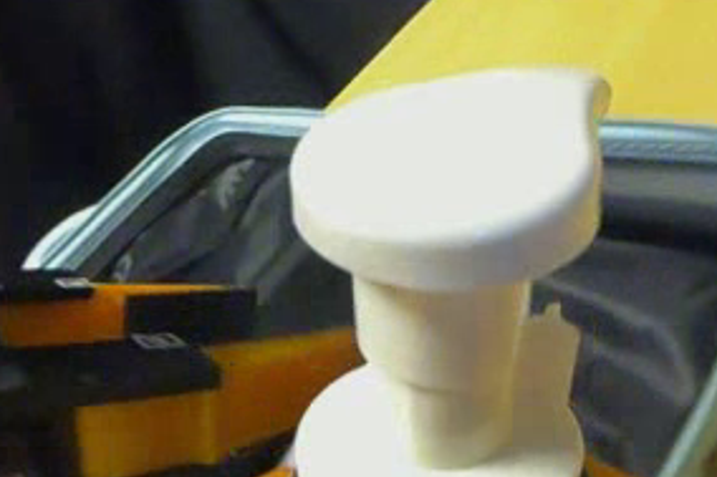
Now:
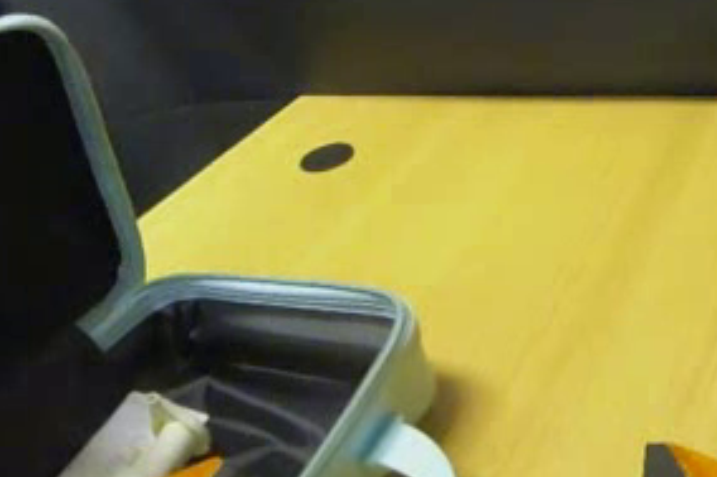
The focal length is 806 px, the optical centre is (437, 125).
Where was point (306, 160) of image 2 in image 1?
out of view
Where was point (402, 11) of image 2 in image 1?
out of view
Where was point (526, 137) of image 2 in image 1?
out of view
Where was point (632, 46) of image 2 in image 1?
out of view
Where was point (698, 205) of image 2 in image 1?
out of view
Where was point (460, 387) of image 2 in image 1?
out of view
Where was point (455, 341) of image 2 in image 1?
out of view
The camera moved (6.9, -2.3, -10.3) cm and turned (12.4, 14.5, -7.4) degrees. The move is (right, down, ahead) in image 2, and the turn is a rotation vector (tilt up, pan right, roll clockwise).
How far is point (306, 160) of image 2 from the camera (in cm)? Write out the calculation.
In image 1: out of view, so can't triangulate
Estimated depth ~ 76.2 cm
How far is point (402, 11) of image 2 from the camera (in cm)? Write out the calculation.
In image 1: out of view, so can't triangulate
Estimated depth ~ 74.2 cm
